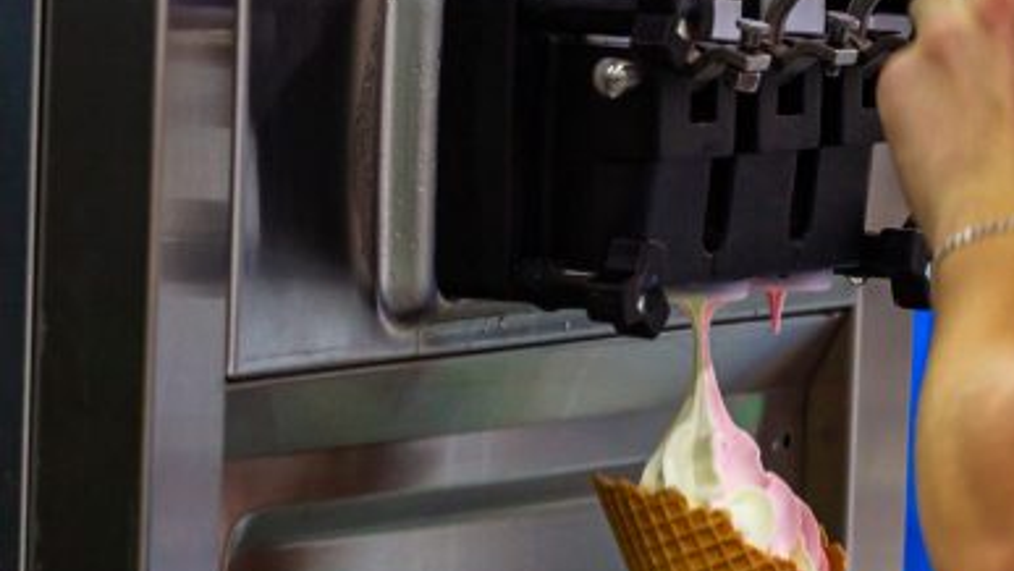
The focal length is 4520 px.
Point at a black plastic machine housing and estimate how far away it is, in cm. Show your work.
Position in the image: (643, 150)
Endpoints: (444, 108), (920, 244)
Span in pixels = √((920 - 444)² + (244 - 108)²) = 495 px
Actual span ≈ 19.4 cm
Depth = focal length · actual span / span in pixels = 4520 · 19.4 / 495 = 177.1 cm
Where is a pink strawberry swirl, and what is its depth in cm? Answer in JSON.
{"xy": [732, 464], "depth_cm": 183.9}
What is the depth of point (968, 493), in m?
1.531
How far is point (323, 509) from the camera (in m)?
1.809
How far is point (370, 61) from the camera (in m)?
1.764
